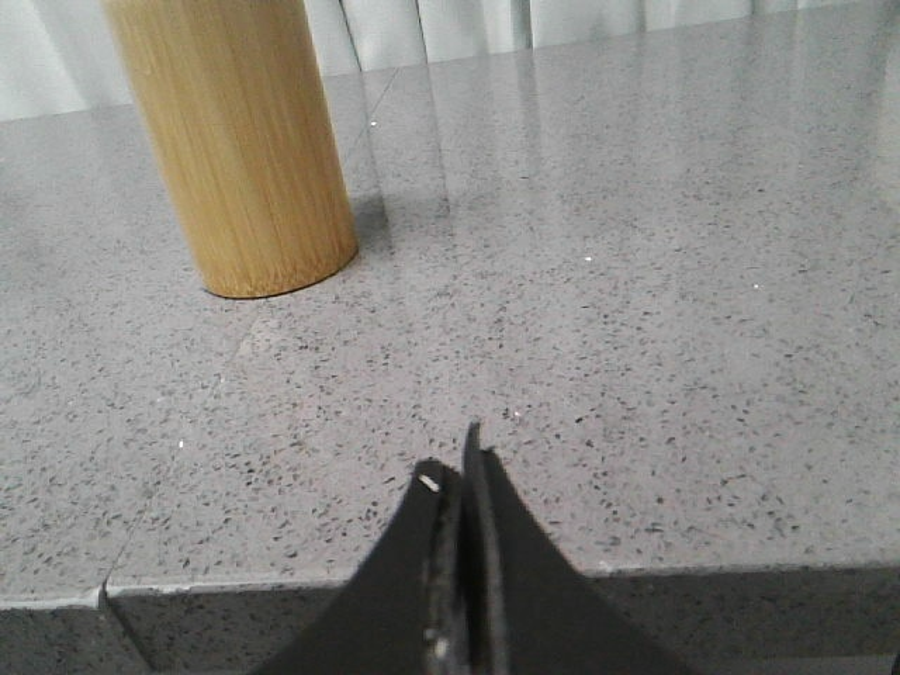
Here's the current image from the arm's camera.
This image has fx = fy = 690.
Is my end effector aligned on the bamboo cylinder inside 40mm?
no
So how far away from us is the bamboo cylinder in this picture?
Maybe 288mm.
